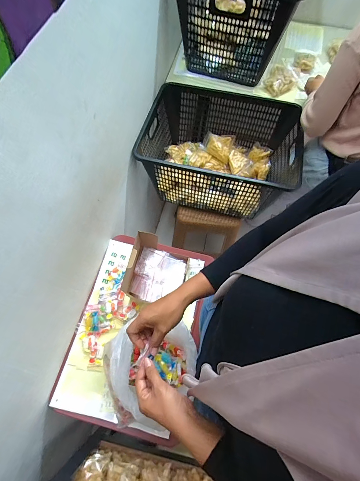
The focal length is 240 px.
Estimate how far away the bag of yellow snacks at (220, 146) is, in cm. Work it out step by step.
Edge pixels: (203, 140), (231, 151)
Real size ~ 13.4 cm
Size in pixels = sqrt((231 - 203)**2 + (151 - 140)**2) = 30 px
Distance = focal length * real size / size in pixels = 240 * 13.4 / 30 = 107.2 cm
